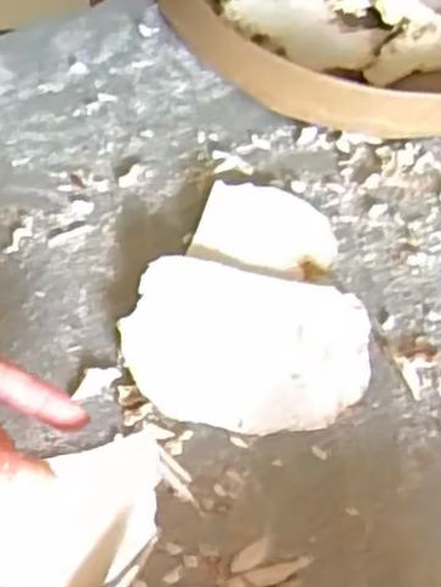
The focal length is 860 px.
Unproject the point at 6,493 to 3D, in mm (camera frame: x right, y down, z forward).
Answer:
(-86, 80, 338)

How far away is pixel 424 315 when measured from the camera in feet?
1.635

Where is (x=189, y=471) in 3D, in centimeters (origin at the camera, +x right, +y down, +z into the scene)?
(-1.6, 8.8, 42.7)

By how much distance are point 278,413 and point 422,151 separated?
0.718 feet

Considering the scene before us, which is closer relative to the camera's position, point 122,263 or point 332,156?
point 122,263

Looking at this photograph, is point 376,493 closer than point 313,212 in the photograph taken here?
Yes

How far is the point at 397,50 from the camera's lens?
23.00 inches

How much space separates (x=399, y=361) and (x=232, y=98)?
8.28 inches

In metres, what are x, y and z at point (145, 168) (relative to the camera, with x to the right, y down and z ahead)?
(-0.046, -0.077, 0.528)

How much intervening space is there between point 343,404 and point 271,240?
0.106m

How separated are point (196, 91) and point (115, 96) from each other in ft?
0.179

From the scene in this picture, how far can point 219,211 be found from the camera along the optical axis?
0.508 metres

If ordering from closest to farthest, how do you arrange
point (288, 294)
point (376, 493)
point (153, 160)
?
point (376, 493) → point (288, 294) → point (153, 160)

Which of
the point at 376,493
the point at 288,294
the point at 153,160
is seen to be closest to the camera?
the point at 376,493

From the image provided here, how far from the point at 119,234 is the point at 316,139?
15.0 cm

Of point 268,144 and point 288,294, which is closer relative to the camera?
point 288,294

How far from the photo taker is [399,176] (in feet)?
1.812

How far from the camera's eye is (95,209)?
508 mm

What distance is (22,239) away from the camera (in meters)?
0.487

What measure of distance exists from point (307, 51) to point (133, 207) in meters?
0.175

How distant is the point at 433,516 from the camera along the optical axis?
438 millimetres

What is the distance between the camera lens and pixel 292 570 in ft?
1.315

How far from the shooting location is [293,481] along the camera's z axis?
434mm
